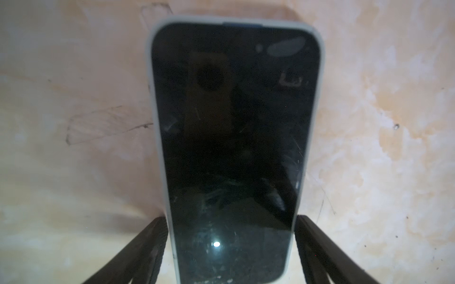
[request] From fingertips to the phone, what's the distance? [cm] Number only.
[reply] 3
